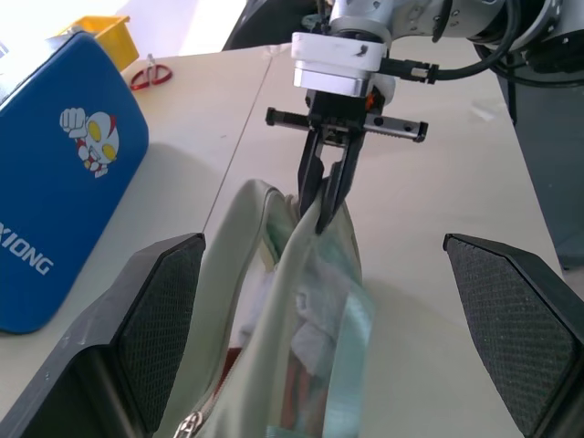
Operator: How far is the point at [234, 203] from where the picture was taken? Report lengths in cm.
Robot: Around 21.9 centimeters
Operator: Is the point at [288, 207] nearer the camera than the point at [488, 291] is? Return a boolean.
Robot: False
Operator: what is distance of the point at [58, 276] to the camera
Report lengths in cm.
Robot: Around 40.6 centimeters
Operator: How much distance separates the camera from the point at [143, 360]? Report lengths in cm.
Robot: Around 6.4 centimeters
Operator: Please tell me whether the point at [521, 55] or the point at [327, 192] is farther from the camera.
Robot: The point at [521, 55]
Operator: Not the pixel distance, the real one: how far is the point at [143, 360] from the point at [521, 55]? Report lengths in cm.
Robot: Around 36.6 centimeters
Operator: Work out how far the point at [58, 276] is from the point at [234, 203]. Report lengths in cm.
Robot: Around 30.5 centimeters
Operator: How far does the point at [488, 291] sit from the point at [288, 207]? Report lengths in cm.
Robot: Around 18.5 centimeters
